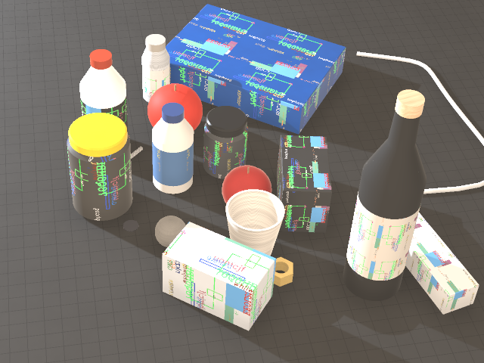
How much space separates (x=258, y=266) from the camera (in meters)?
1.14

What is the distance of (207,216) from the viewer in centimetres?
130.1

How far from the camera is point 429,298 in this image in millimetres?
1213

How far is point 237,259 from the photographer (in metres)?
1.15

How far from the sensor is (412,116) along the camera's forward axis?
1025 mm

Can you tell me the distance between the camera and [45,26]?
1617 mm

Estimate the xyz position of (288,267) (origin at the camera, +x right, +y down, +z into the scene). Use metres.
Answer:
(0.060, 0.112, 1.219)

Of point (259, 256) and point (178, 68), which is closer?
point (259, 256)

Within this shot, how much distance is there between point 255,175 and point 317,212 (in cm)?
9.7

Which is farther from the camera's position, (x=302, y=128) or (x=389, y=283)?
(x=302, y=128)

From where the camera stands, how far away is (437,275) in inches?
46.89

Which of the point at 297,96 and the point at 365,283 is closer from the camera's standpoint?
the point at 365,283

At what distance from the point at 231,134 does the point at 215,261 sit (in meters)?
0.22

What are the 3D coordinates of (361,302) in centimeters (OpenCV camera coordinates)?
(15.3, 15.5, 120.3)

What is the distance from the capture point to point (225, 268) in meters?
1.14

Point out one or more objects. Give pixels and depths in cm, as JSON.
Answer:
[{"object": "ball", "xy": [169, 229], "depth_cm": 122.6}]

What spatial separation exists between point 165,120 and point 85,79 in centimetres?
13.5

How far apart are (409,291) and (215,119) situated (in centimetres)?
35.4
